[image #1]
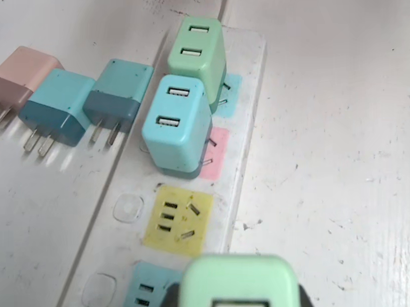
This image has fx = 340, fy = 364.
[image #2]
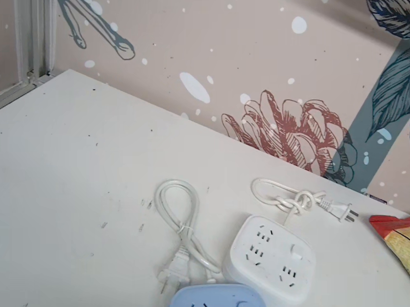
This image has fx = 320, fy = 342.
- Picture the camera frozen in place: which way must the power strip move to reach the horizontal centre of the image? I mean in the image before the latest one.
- Right
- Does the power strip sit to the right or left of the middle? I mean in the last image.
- Right
